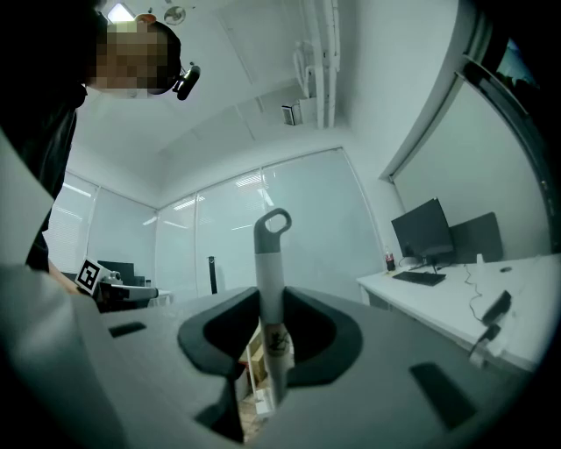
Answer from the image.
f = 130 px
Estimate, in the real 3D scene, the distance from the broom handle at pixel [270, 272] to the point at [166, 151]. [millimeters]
3626 mm.
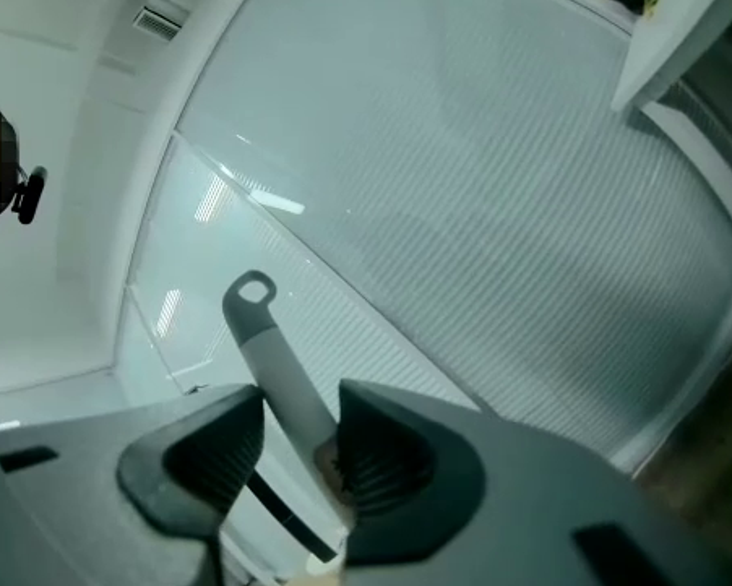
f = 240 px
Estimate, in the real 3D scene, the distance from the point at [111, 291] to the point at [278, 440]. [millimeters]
1890 mm.
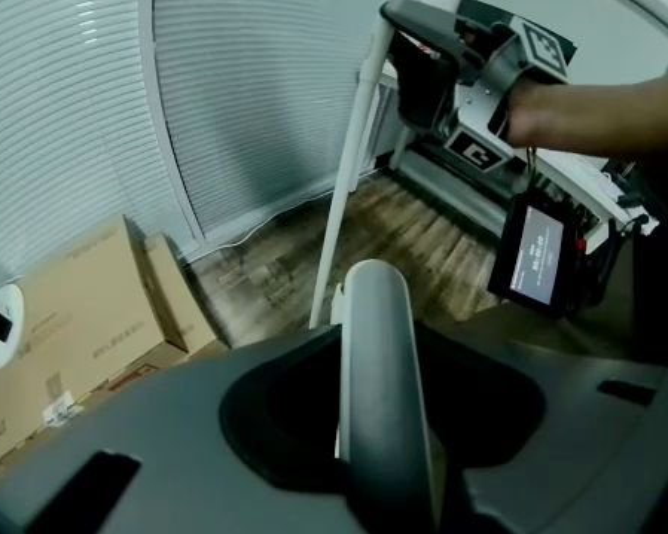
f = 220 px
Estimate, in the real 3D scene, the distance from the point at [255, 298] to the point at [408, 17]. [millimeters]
936 mm.
